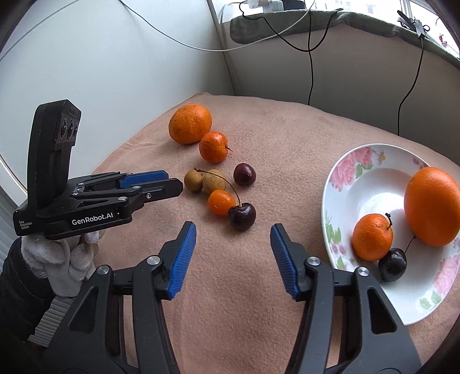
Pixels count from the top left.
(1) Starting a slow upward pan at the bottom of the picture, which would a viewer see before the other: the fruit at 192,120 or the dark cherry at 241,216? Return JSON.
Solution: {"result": "the dark cherry"}
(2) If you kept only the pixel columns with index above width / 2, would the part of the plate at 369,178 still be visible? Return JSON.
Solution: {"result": "yes"}
